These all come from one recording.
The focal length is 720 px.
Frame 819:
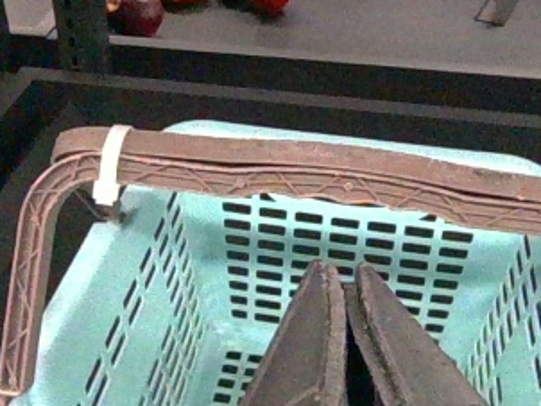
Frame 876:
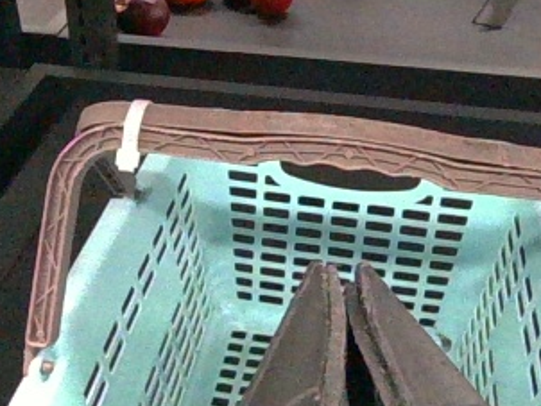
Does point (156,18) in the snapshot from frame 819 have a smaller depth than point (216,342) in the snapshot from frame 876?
No
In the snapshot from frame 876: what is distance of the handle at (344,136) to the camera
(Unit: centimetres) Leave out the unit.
32.7
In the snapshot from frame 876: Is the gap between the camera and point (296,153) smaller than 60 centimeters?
Yes
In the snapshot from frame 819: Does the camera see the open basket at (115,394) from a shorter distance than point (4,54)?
Yes
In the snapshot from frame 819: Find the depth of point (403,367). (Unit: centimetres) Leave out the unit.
7.7
